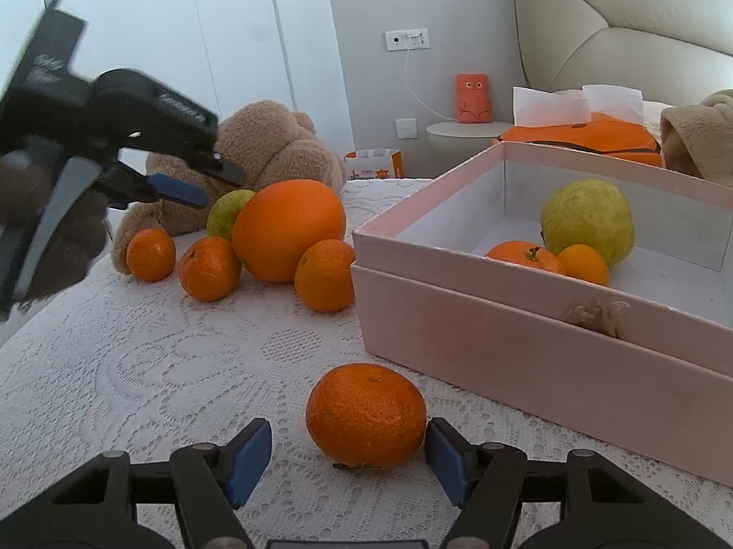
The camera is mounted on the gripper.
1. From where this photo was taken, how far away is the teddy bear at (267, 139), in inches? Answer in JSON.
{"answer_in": 13}
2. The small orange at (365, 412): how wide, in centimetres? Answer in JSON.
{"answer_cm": 4}
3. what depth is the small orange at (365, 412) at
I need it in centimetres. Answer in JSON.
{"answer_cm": 12}
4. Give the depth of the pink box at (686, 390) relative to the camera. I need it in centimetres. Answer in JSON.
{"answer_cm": 10}
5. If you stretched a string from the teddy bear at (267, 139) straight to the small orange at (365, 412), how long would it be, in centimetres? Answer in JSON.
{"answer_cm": 29}
